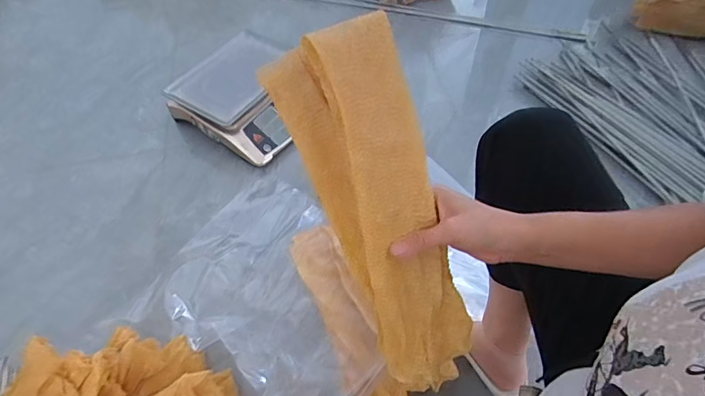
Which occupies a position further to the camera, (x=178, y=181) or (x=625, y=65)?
(x=625, y=65)

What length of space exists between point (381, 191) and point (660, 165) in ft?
2.924

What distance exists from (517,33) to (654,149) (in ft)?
1.812

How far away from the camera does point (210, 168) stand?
1053 mm

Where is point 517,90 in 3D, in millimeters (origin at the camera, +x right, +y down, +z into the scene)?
(450, -293, 1141)

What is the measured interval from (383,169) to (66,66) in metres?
1.387

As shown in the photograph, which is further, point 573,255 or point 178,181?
point 178,181

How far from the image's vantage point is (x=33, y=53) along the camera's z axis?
53.04 inches

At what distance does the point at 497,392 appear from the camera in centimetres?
70.1

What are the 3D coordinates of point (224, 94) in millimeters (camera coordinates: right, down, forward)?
(-326, -263, 1054)

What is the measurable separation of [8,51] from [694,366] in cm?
184.2

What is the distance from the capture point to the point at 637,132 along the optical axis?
1.019 m

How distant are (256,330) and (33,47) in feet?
4.340

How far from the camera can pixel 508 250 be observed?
38.7cm

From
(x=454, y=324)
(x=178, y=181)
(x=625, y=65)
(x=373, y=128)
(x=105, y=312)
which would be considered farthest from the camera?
(x=625, y=65)

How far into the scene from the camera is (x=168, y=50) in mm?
1337

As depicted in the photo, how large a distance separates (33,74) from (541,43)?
1.565m

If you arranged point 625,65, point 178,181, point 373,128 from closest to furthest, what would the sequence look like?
point 373,128 < point 178,181 < point 625,65

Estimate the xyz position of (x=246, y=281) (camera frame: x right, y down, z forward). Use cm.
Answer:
(-21.3, 16.8, 82.9)

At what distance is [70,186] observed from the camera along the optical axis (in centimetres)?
99.1

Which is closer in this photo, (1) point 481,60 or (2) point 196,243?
(2) point 196,243

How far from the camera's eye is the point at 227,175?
3.377ft

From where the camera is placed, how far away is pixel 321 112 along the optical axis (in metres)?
0.358
